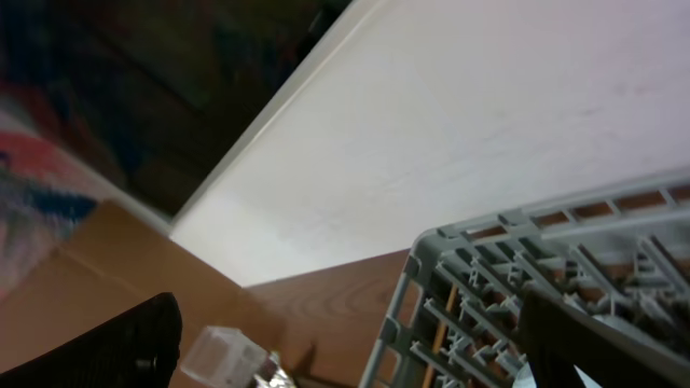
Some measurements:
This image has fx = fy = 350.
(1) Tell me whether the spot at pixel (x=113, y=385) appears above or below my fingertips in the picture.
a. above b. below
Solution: b. below
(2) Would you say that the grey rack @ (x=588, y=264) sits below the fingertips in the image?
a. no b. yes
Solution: a. no
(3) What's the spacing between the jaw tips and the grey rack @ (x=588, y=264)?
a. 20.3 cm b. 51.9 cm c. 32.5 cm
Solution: c. 32.5 cm
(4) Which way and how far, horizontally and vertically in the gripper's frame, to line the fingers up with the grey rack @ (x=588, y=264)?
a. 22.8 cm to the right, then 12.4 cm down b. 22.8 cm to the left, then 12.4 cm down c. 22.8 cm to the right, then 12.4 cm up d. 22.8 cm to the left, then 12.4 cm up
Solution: a. 22.8 cm to the right, then 12.4 cm down
